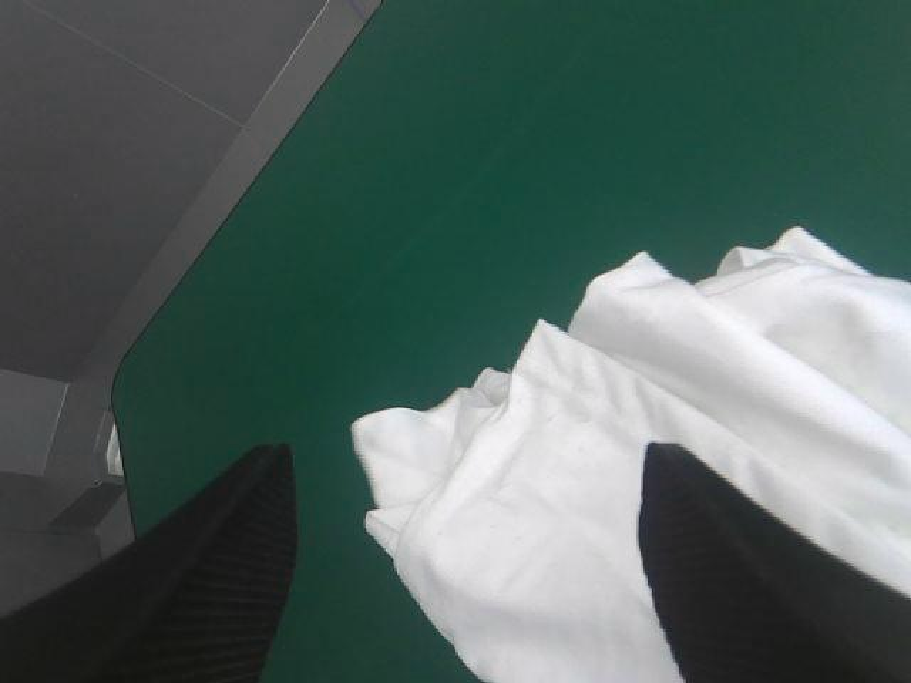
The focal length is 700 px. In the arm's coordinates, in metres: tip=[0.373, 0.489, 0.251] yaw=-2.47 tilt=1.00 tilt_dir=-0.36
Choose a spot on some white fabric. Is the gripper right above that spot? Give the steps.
White fabric: pixel (504, 518)
Where the gripper would land: (744, 570)
Offset right in the image ≈ -0.060 m
Offset up in the image ≈ 0.014 m
Image right, in the arm's axes = (cos(yaw), sin(yaw)) = (cos(-2.47), sin(-2.47)) = (-0.783, -0.622)
Image up, in the arm's axes = (-sin(yaw), cos(yaw)) = (0.622, -0.783)
Move = offset right · image right + offset up · image up = -0.060 · (-0.783, -0.622) + 0.014 · (0.622, -0.783) = (0.056, 0.026) m
New position = tip + move = (0.373, 0.489) + (0.056, 0.026) = (0.429, 0.515) m
Length of the move = √(0.056² + 0.026²) = 0.062 m
Lined up (within 0.02 m)? 0.062 ≥ 0.02, so no
